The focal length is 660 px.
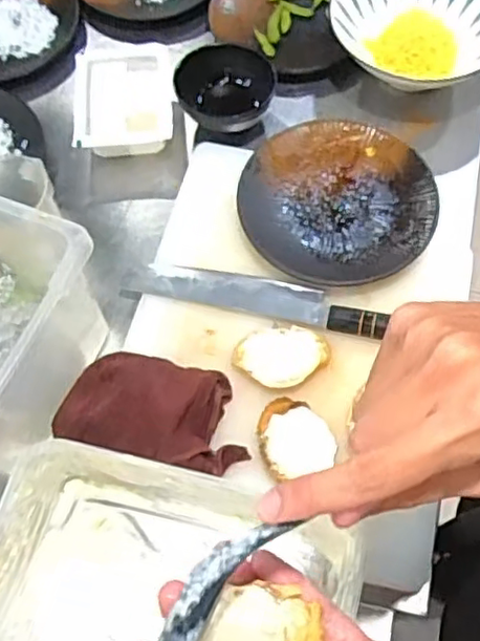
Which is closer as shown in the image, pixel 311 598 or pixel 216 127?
pixel 311 598

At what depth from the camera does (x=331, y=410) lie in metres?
0.567

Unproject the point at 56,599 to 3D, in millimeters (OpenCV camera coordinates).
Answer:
(-136, 209, 514)

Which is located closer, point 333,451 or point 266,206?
point 333,451

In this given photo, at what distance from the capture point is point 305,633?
29.4cm

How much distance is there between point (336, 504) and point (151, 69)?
0.617 m

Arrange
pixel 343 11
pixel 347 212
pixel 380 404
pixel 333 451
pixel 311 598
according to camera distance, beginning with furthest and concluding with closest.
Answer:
1. pixel 343 11
2. pixel 347 212
3. pixel 333 451
4. pixel 311 598
5. pixel 380 404

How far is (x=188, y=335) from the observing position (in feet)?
2.024

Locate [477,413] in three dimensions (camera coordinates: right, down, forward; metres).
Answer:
(0.087, 0.034, 0.234)

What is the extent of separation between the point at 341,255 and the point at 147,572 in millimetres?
324

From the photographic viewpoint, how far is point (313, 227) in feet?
2.114

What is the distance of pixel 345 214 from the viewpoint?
0.646 metres

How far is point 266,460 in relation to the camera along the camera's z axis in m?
0.552

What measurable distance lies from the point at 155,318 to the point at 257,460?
16.6 centimetres

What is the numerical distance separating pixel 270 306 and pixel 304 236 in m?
0.079

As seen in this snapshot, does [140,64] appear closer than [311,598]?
No

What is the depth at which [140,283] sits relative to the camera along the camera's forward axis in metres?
0.656

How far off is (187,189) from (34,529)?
0.356 meters

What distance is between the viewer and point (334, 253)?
2.055 ft

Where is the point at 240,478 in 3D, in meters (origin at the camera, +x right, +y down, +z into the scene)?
(0.002, 0.131, 0.549)

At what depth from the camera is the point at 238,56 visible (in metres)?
0.726

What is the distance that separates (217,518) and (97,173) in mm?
414

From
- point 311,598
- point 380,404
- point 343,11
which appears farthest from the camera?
point 343,11
